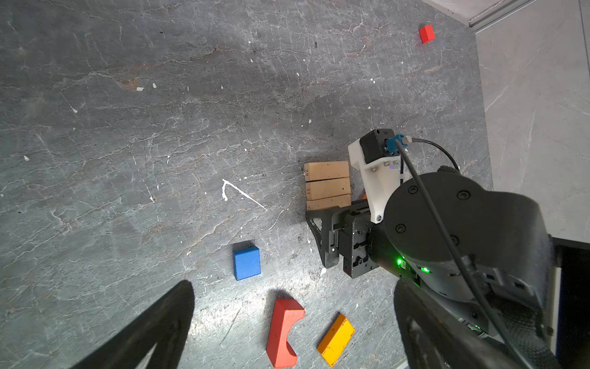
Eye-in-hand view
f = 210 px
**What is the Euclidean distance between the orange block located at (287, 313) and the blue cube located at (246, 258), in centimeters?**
Roughly 8.2 centimeters

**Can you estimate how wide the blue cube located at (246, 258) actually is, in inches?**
Roughly 1.2 inches

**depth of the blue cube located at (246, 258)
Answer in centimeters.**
Roughly 25.1 centimeters

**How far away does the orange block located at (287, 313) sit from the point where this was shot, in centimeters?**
Roughly 25.5 centimeters

